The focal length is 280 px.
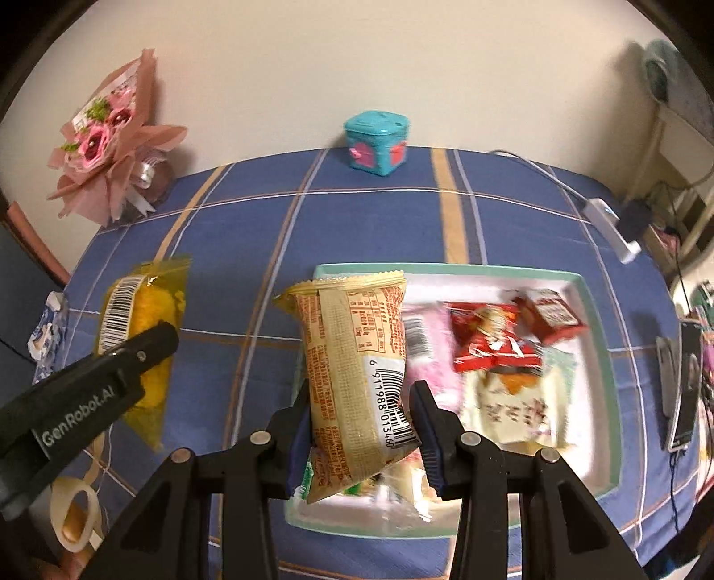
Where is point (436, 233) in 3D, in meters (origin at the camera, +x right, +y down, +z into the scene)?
(0.090, -0.097, 0.311)

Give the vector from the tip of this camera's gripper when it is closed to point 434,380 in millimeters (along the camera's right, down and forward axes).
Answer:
(52, 12, 63)

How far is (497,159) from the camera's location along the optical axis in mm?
401

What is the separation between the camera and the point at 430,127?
1.294 ft

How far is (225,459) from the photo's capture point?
67mm

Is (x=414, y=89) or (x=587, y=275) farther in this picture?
(x=414, y=89)

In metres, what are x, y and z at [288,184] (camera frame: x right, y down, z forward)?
(-0.115, -0.203, 0.389)

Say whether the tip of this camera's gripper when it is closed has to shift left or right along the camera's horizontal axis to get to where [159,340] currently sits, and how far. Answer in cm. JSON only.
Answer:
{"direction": "left", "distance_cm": 10.6}

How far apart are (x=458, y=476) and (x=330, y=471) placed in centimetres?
4.7

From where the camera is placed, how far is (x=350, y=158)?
418 millimetres

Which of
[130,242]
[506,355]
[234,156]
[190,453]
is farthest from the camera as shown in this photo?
[234,156]

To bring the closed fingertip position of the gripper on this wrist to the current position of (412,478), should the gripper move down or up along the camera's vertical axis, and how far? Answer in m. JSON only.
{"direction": "down", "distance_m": 0.085}

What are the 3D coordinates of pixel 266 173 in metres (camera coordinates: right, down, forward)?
(-0.167, -0.248, 0.419)

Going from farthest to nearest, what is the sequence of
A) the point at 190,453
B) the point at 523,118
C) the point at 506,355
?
the point at 523,118 > the point at 506,355 > the point at 190,453

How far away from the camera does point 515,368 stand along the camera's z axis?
184mm

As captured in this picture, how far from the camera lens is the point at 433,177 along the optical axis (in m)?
0.370

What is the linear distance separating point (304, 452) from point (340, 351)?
3.9 cm

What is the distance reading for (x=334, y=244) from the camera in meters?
0.313

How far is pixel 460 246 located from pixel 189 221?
1.374 feet

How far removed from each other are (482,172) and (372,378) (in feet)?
1.387

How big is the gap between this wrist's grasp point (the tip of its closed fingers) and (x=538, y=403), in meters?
0.134

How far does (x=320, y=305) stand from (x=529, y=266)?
0.277 metres

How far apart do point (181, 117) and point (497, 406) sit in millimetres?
695

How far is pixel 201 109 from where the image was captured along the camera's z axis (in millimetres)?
358

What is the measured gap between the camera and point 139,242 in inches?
15.04
